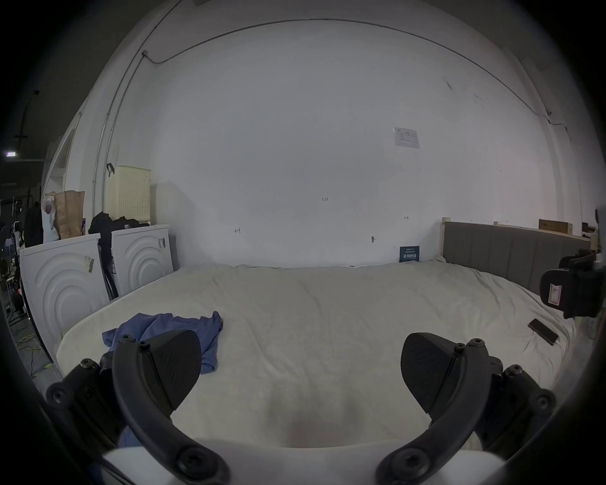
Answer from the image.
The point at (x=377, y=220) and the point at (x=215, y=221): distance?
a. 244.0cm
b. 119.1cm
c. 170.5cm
b. 119.1cm
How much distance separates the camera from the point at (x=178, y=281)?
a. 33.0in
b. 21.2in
a. 33.0in
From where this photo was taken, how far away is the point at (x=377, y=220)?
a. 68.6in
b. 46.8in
b. 46.8in
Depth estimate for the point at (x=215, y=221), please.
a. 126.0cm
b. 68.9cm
a. 126.0cm
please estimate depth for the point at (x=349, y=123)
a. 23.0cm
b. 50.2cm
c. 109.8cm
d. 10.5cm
c. 109.8cm
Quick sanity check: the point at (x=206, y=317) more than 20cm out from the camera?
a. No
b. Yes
b. Yes
